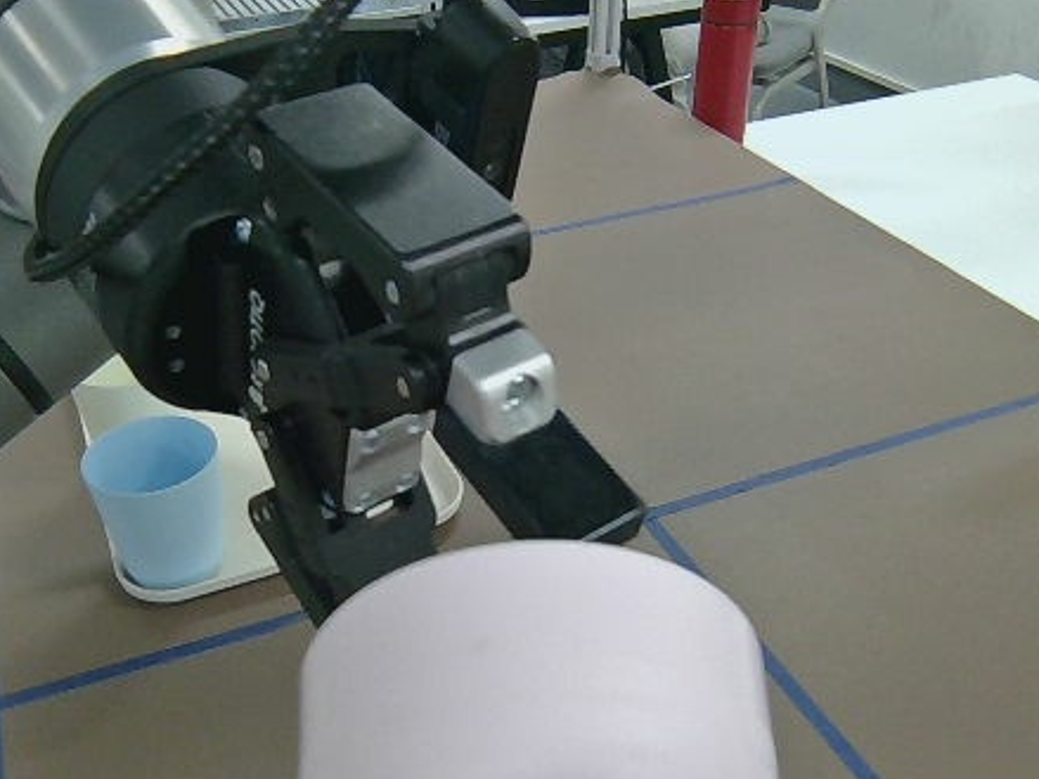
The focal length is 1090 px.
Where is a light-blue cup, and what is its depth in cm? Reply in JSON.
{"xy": [152, 479], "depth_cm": 66.8}
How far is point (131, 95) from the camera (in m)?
0.29
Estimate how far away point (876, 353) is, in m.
0.84
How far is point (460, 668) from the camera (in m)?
0.14
